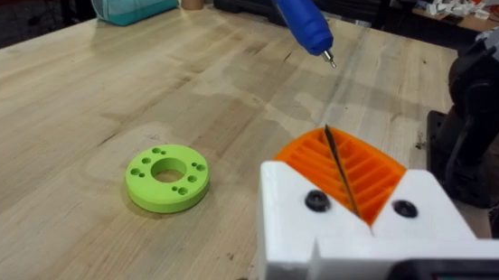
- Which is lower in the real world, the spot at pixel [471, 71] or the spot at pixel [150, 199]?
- The spot at pixel [150, 199].
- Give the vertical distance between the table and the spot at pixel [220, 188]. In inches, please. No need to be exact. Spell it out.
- Zero inches.
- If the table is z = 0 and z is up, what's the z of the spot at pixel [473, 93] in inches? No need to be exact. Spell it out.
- Five inches.
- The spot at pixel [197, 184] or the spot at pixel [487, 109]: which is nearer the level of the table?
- The spot at pixel [197, 184].
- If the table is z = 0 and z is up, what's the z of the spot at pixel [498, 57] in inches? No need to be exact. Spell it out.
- Seven inches.
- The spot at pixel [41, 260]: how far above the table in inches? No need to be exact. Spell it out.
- Zero inches.
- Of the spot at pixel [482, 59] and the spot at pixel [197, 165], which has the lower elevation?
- The spot at pixel [197, 165].
